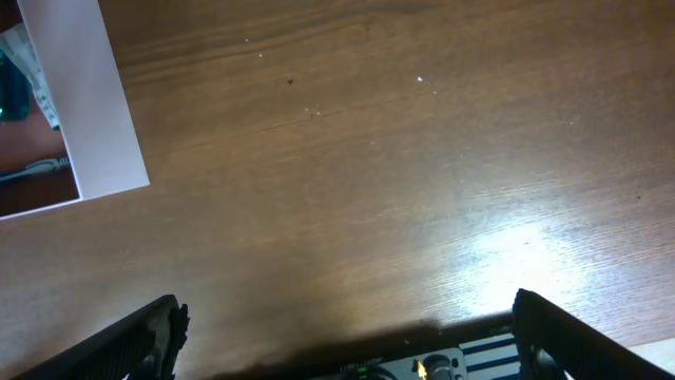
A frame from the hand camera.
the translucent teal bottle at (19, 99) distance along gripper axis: 24.3 centimetres
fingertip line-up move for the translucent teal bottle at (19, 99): left: 29.0 centimetres, up: 1.7 centimetres
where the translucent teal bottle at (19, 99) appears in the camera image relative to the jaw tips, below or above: above
